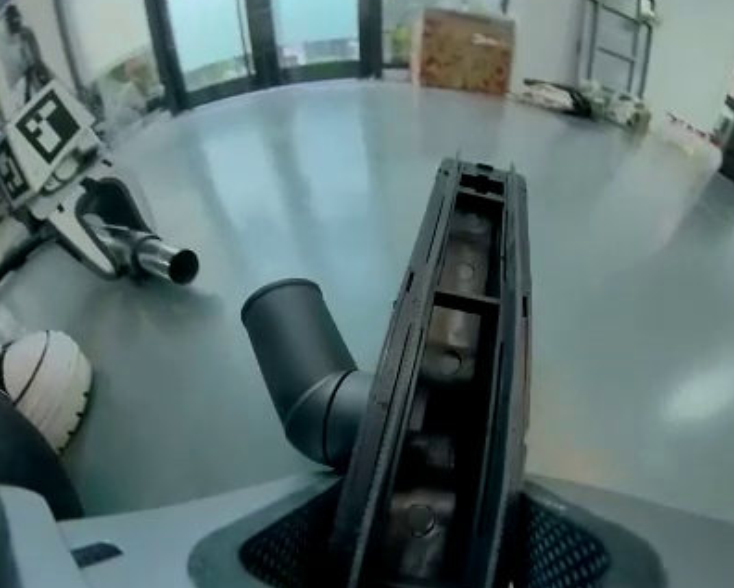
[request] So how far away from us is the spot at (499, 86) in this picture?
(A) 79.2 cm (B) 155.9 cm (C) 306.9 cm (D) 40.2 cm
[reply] (B)
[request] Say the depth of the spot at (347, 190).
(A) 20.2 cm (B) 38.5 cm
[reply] (B)
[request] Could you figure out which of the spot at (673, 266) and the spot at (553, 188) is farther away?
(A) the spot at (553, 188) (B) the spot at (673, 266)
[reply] (A)
